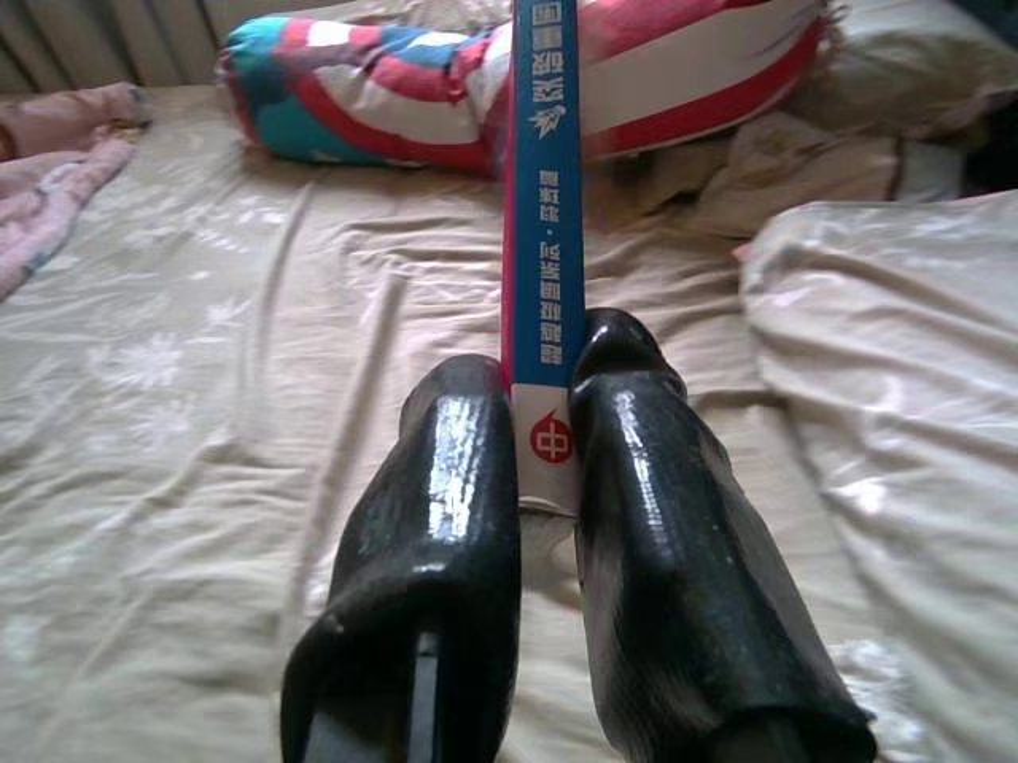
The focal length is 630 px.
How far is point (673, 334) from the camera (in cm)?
64.3
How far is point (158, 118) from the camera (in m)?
1.229
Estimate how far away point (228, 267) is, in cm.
81.2
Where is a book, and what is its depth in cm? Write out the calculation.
Location: (544, 205)
Edge pixels: (505, 257), (582, 257)
Size in the image = 582 − 505 = 77 px
Physical size ≈ 1.2 cm
Depth = focal length × physical size ÷ size in the image = 630 × 1.2 ÷ 77 = 9.8 cm
